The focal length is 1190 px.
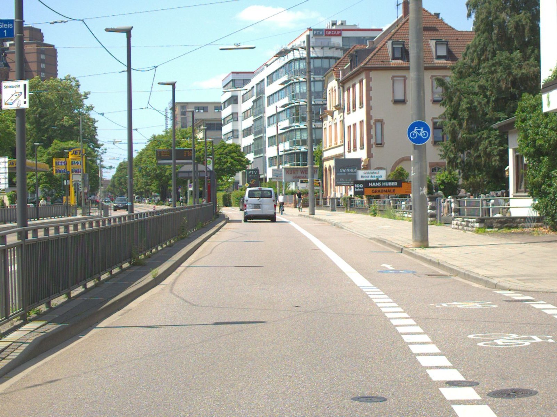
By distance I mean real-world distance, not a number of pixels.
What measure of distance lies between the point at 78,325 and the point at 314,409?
181 inches

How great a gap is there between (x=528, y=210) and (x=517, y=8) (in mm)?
18582

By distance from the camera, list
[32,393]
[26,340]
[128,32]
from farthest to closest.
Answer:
1. [128,32]
2. [26,340]
3. [32,393]

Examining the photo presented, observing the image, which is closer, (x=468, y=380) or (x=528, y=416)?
(x=528, y=416)

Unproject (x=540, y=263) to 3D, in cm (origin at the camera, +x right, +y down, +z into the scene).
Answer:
(496, 103, 2257)

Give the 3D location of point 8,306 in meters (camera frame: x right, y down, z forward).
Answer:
(-2.53, 0.91, 11.21)

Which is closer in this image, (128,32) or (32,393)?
(32,393)

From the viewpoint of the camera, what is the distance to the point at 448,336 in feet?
38.4

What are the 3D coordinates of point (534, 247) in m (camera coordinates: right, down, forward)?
(6.01, 0.92, 27.98)

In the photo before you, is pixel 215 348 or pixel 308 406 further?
pixel 215 348

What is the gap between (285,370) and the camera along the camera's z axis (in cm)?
973

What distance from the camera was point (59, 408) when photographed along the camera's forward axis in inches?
324

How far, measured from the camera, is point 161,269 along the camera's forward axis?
2127cm

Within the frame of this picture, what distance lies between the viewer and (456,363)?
396 inches

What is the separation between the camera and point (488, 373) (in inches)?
377

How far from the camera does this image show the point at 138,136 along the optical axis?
2389cm

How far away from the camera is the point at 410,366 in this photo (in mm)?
9918

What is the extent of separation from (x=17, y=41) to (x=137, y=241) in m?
8.99

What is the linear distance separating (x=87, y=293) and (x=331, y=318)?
3901 mm

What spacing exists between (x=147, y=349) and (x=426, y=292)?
7136 mm

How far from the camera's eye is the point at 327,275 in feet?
70.9

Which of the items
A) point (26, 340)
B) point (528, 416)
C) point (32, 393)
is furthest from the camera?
point (26, 340)

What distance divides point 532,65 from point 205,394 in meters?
48.2
